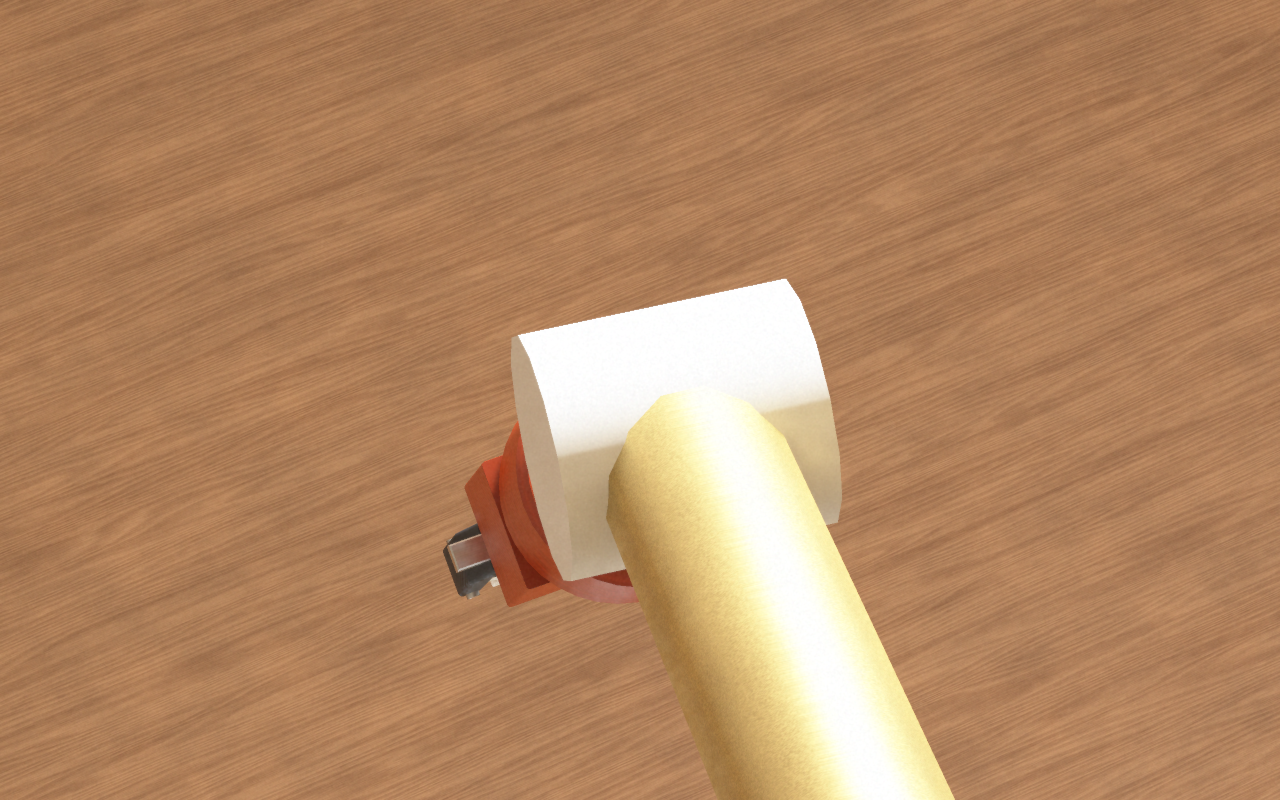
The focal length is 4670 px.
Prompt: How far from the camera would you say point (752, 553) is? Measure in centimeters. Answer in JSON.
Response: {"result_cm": 118.0}

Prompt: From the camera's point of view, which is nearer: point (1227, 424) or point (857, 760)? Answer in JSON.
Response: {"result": "point (857, 760)"}

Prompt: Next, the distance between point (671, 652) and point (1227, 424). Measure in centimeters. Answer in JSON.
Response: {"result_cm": 185.7}

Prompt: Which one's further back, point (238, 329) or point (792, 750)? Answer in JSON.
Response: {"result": "point (238, 329)"}

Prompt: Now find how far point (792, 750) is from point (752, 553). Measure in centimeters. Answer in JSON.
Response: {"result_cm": 8.1}

